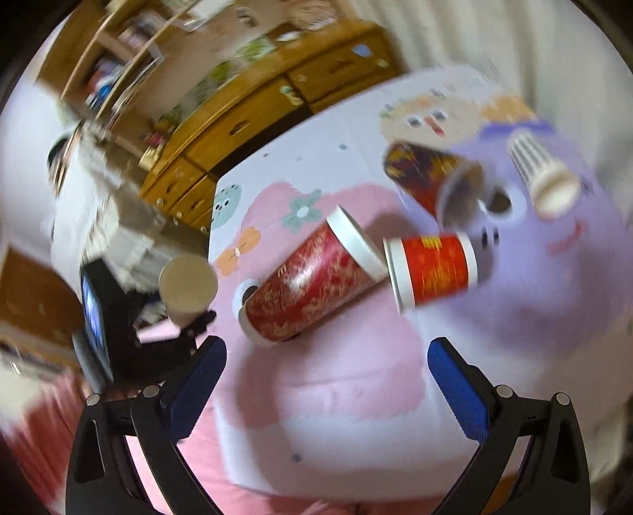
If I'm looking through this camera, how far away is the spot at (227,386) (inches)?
13.1

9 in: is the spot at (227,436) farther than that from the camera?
yes

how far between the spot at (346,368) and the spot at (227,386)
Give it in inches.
8.2

